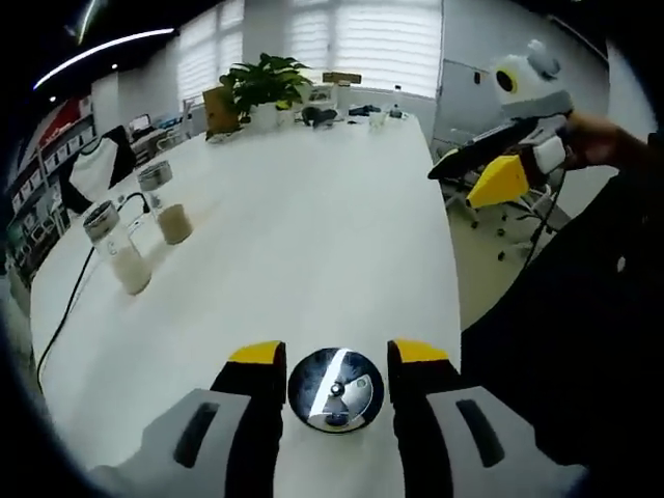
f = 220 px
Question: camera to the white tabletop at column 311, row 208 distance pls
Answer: Roughly 0.341 m from the viewpoint.

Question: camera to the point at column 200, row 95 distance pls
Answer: Roughly 2.305 m from the viewpoint.

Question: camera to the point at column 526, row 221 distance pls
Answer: Roughly 1.826 m from the viewpoint.

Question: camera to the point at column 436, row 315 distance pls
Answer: Roughly 0.201 m from the viewpoint.

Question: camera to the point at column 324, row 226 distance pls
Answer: Roughly 0.306 m from the viewpoint.

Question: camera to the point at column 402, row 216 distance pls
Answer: Roughly 0.331 m from the viewpoint.

